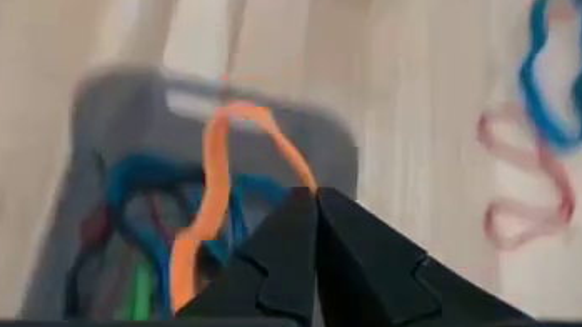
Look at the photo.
Query: Point column 394, row 221 and point column 484, row 45: which of them is farther from the lens? Reply in plain English.
Result: Looks like point column 484, row 45.
Query: Depth of point column 387, row 135 from the viewer? Round it. Reply in plain English.
Result: Depth: 0.36 m.
Query: Need depth of point column 24, row 119 from the camera. Round it. Reply in plain English.
Result: Approximately 0.31 m.
